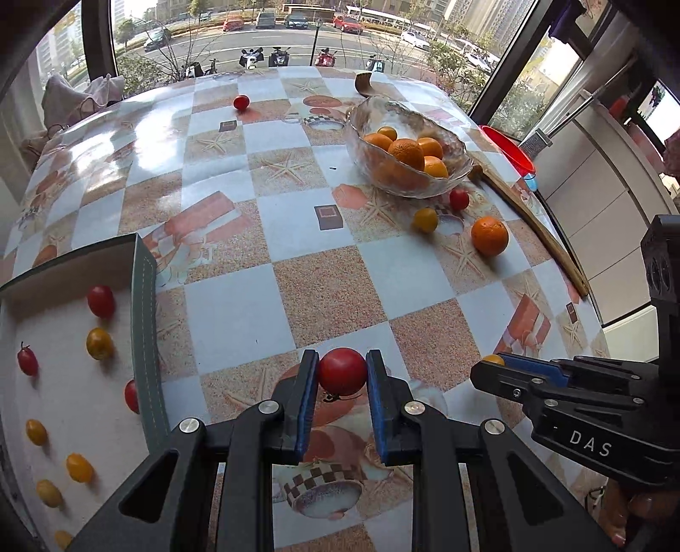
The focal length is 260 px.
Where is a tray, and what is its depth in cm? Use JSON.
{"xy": [145, 297], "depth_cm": 13.2}
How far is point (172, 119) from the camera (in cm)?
22.9
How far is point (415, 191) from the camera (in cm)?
20.7
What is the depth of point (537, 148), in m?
1.02
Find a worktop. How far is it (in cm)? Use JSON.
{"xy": [298, 263], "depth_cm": 18.6}
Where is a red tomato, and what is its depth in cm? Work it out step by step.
Location: (343, 371)
Edges: (335, 348), (349, 396)
Size in the image = sqrt((349 - 335)^2 + (396 - 348)^2) = 50 px
Physical size ≈ 2.2 cm
Distance = focal length * physical size / size in the image = 260 * 2.2 / 50 = 11.4 cm
